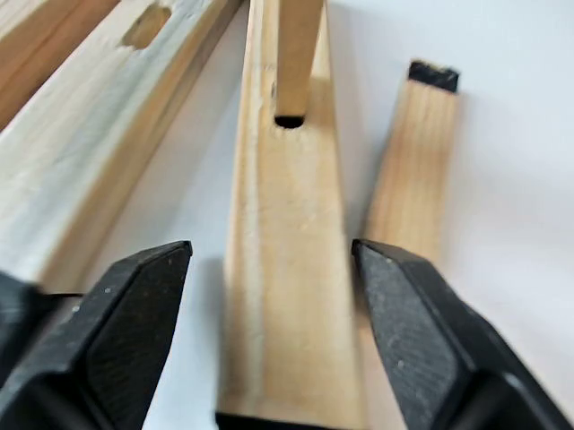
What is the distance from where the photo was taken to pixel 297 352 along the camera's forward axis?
77 mm

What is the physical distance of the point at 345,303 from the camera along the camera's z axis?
0.270 feet

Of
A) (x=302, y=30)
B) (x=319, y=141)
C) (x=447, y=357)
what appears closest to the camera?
(x=447, y=357)

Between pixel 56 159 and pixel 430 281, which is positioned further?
pixel 56 159

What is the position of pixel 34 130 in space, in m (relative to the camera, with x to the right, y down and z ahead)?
(-0.093, -0.038, 0.101)

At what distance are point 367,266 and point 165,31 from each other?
0.453 feet

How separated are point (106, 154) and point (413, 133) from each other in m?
0.127

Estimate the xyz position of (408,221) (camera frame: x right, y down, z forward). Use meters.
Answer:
(0.050, -0.003, 0.108)

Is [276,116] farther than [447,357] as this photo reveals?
Yes

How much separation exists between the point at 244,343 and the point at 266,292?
0.052ft

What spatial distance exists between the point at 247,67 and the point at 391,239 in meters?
0.096

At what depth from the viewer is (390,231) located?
0.105 metres

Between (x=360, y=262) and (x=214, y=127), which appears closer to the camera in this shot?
(x=360, y=262)

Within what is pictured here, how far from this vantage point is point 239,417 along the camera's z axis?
7.0cm

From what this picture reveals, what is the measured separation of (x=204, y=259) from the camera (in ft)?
0.344

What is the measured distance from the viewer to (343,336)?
7.8 cm

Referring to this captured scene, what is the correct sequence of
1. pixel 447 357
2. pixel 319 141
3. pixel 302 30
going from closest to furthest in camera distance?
pixel 447 357, pixel 302 30, pixel 319 141

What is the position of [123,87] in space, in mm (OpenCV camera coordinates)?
(-65, -59, 113)

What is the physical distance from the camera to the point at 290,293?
0.279ft

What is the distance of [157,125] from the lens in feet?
0.389

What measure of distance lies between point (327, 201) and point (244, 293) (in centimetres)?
4.2

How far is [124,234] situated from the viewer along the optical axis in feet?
0.350

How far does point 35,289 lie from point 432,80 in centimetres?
18.6
